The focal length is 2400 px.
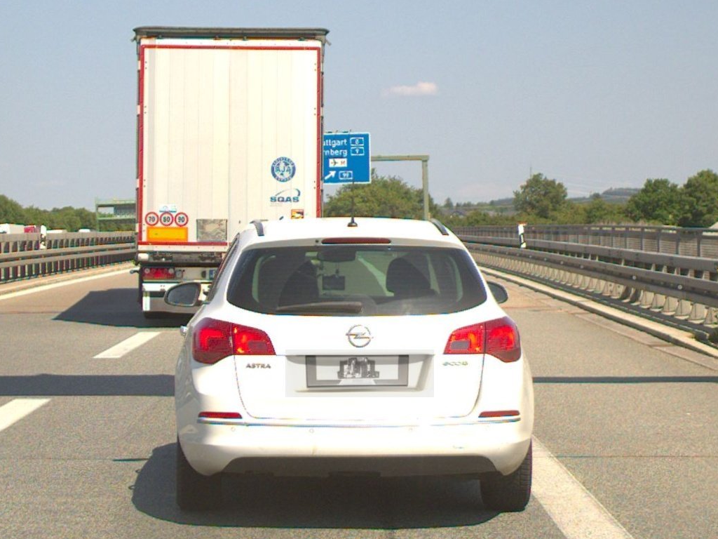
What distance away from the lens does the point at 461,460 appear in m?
10.6

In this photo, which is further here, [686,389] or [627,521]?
[686,389]

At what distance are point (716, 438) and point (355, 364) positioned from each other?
596cm

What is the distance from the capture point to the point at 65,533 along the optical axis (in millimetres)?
11279

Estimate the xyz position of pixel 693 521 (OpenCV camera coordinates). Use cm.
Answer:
(162, 121, 1173)

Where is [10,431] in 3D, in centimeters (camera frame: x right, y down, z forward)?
(-239, 110, 1644)

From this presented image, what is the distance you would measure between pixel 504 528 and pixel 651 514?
1.26 metres

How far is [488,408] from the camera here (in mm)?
10687

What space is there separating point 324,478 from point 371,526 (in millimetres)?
995

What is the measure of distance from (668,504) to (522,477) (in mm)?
1980

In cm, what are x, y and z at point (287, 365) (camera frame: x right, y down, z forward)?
(-32, 42, 1064)

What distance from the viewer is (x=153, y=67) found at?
31581 mm

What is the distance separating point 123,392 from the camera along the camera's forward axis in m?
20.1

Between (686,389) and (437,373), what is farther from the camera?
(686,389)

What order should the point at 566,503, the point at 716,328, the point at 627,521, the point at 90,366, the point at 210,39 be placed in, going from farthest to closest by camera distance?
the point at 210,39
the point at 716,328
the point at 90,366
the point at 566,503
the point at 627,521

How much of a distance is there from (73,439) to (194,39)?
16470mm

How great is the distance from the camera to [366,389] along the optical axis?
1077cm

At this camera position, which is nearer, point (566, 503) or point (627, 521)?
point (627, 521)

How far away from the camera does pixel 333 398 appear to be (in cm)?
1080

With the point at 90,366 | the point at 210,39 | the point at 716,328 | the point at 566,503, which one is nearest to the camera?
the point at 566,503

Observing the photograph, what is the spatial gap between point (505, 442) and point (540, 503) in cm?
77

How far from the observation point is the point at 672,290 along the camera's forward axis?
1460 inches

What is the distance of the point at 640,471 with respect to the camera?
1402 centimetres
